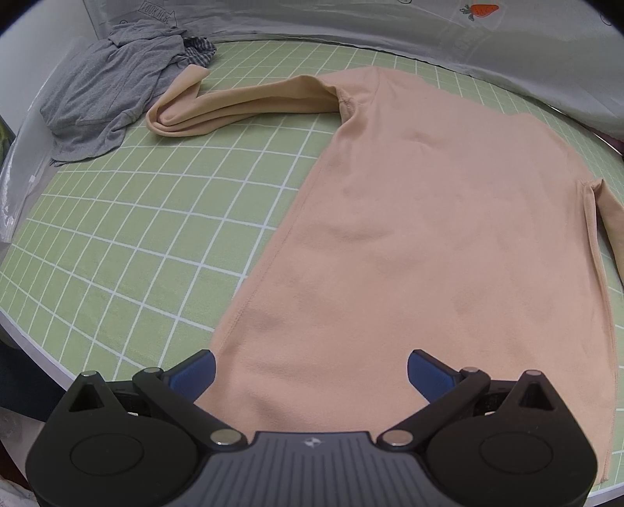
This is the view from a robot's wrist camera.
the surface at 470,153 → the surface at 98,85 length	57.8 centimetres
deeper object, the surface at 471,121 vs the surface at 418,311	the surface at 471,121
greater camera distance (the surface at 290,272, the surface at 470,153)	the surface at 470,153
